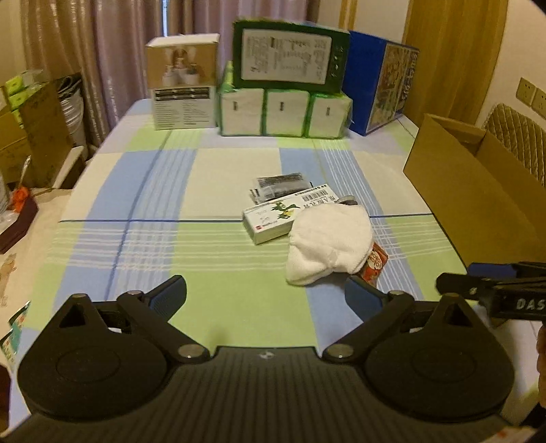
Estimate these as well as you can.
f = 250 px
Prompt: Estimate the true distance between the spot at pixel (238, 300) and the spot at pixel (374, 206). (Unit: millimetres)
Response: 249 millimetres.

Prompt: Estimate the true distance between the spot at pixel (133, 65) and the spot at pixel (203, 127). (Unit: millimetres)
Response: 1125 millimetres.

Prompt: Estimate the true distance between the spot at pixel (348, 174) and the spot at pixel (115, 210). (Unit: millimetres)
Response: 379 millimetres.

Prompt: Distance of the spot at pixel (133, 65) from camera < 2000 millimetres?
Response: Yes.

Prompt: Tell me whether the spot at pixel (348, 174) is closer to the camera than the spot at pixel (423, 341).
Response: No.

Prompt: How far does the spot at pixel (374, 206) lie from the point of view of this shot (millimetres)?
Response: 370 millimetres.

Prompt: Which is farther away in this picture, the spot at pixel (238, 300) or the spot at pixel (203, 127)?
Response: The spot at pixel (203, 127).

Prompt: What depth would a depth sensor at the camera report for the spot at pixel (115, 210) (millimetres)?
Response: 324 millimetres.

